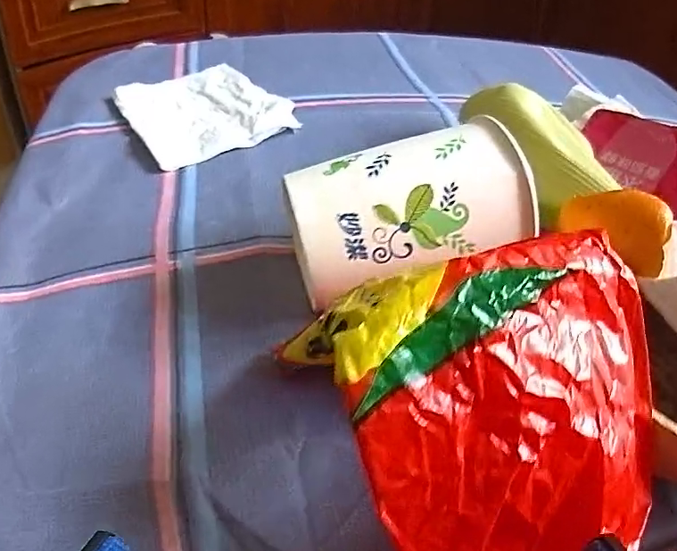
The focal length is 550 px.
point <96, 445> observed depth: 166 millimeters
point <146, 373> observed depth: 188 millimeters
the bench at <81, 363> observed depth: 191 millimeters
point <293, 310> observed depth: 212 millimeters
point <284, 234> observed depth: 245 millimeters
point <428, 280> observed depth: 111 millimeters
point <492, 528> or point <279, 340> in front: point <492, 528>
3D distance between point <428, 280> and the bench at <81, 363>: 144 millimeters
